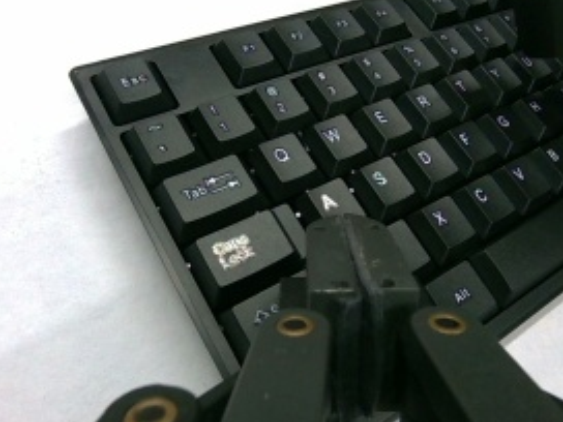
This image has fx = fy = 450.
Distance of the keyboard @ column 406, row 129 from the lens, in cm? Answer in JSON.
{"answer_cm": 14.2}

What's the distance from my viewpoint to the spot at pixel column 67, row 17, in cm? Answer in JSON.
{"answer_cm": 16.9}

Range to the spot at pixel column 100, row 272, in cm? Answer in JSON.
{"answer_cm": 12.6}

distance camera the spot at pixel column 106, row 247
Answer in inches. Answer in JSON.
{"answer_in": 5.1}

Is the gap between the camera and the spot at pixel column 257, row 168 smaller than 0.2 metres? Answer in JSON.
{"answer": true}

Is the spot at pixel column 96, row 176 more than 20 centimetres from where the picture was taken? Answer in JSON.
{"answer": false}

